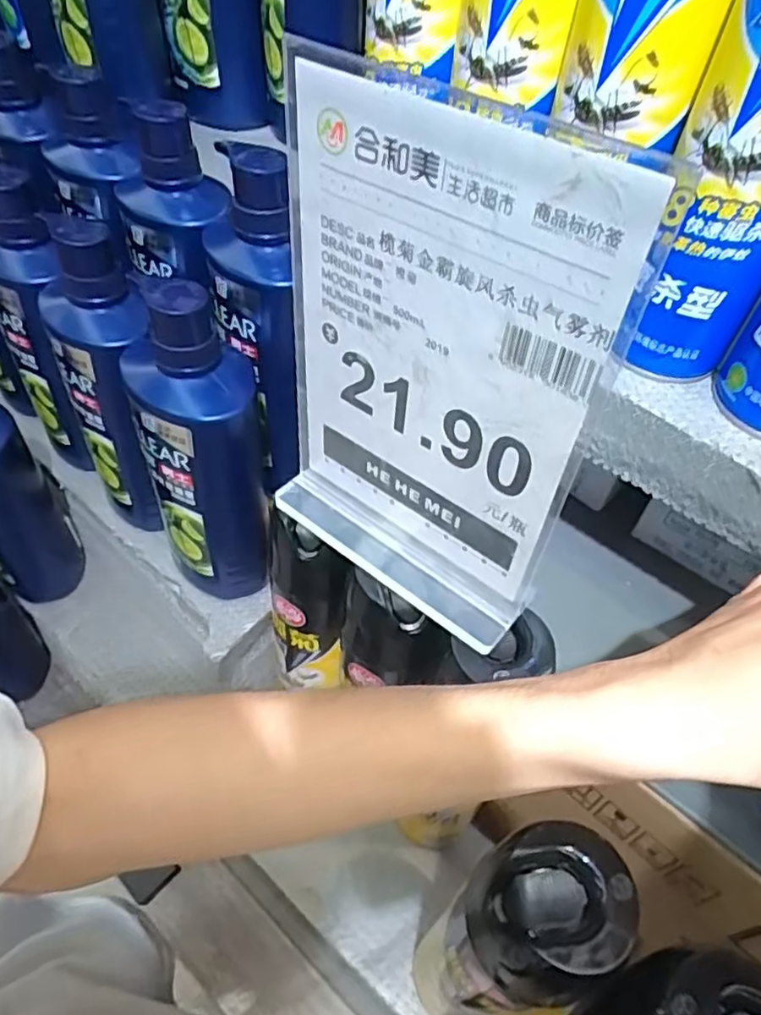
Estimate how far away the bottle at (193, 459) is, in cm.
43.4
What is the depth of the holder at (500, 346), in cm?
27.5
